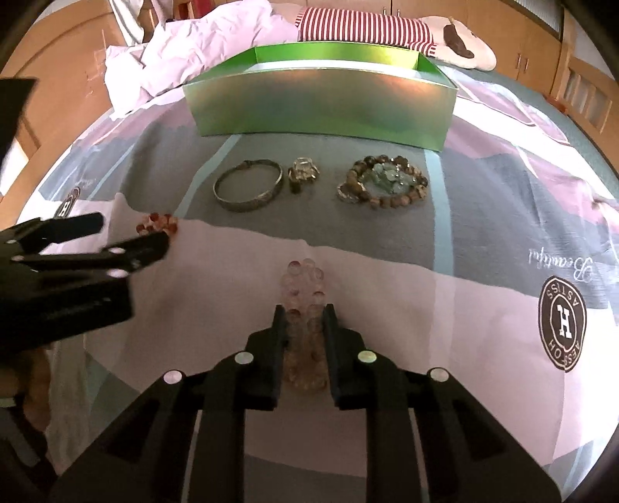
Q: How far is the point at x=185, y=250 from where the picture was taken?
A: 6.1 inches
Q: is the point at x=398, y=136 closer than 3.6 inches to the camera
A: no
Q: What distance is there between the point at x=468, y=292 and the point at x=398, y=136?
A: 6.1 inches
